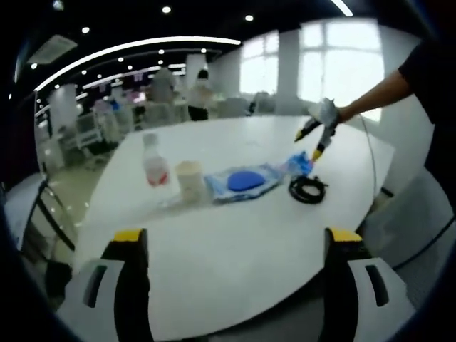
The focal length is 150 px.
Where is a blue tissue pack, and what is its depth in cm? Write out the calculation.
Pixel: (230, 185)
Endpoints: (208, 187), (281, 179)
Span in the image = √((281 − 208)² + (187 − 179)²) = 73 px
True span ≈ 20.5 cm
Depth = focal length × true span ÷ span in the image = 150 × 20.5 ÷ 73 = 42.1 cm
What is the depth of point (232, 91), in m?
4.75
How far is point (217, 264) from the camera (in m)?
0.21
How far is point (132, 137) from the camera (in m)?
0.83
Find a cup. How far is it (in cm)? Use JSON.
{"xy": [189, 171], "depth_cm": 31.9}
